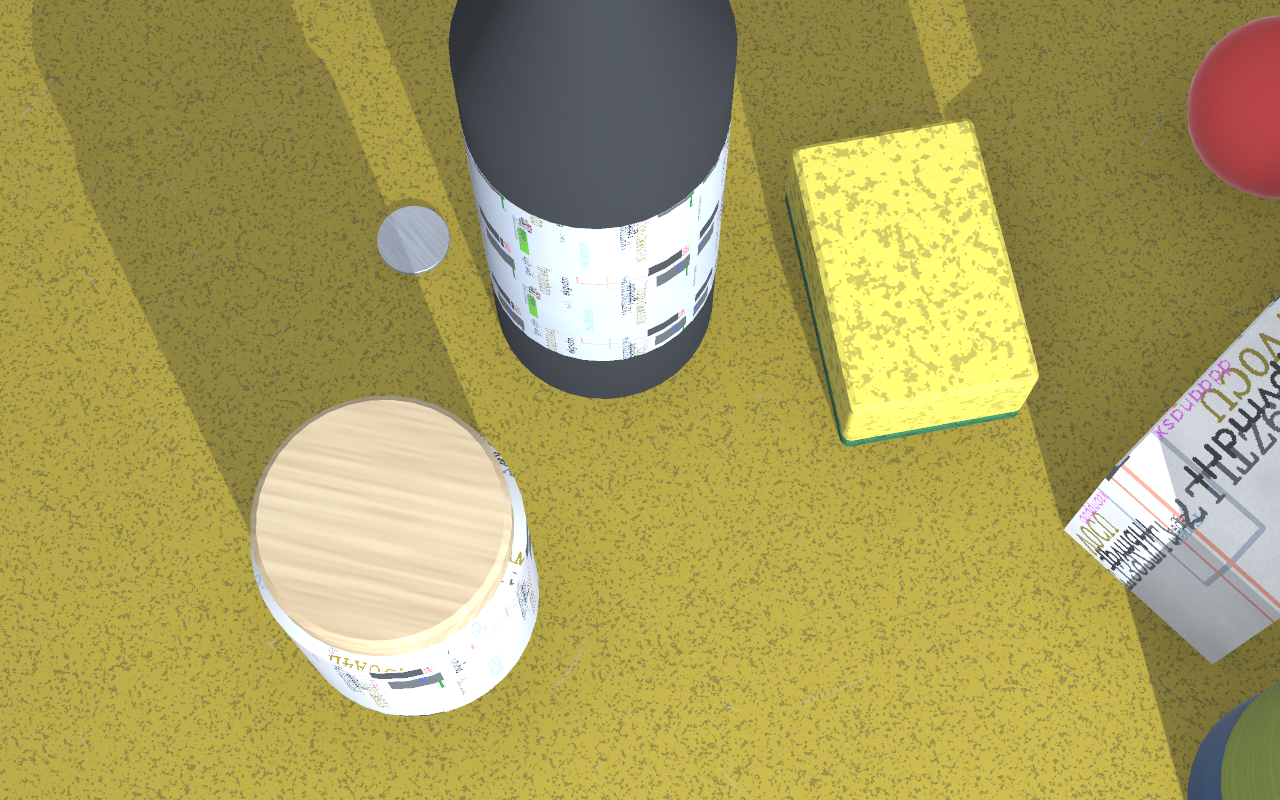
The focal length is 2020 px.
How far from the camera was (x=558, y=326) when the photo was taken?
633mm

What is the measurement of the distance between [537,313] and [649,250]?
0.221 ft

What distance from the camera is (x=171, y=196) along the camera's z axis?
2.357 ft

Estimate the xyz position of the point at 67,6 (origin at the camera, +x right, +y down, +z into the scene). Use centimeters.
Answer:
(-21.1, -14.5, 74.2)

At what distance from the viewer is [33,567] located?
2.220ft

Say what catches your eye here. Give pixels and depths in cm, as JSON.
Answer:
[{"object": "jar", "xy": [396, 554], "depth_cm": 57.0}]

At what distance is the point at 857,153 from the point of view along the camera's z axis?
680mm

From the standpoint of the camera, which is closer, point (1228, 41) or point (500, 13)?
point (500, 13)

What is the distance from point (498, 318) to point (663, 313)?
0.092 metres

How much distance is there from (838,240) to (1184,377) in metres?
0.133

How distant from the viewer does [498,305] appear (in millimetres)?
673

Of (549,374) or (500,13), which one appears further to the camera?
(549,374)

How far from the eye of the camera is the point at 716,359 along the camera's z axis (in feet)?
2.295

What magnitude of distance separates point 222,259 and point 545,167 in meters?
0.228

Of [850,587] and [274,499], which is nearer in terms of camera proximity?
[274,499]

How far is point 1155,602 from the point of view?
66.4 centimetres

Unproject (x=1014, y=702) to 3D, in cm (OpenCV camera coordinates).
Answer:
(12.3, 9.9, 66.3)

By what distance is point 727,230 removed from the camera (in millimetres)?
715
